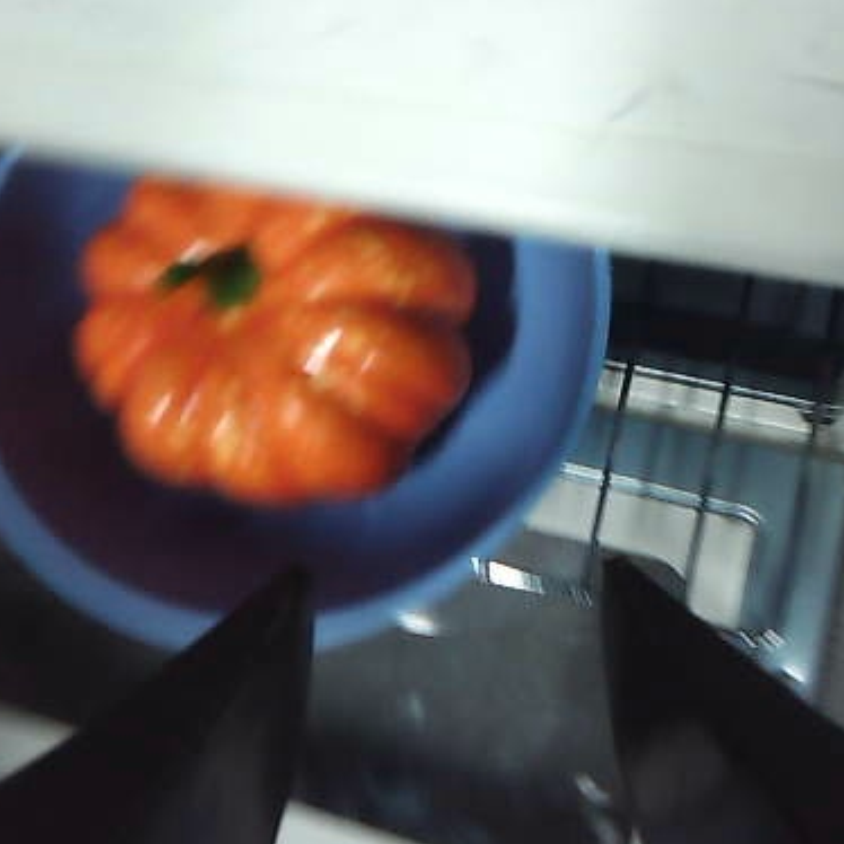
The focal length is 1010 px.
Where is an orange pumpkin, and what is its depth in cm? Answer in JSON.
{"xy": [269, 346], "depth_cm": 19.0}
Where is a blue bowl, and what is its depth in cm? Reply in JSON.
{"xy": [150, 558], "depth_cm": 20.6}
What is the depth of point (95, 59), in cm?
13.4
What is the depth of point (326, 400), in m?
0.191
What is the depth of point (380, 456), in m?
0.199
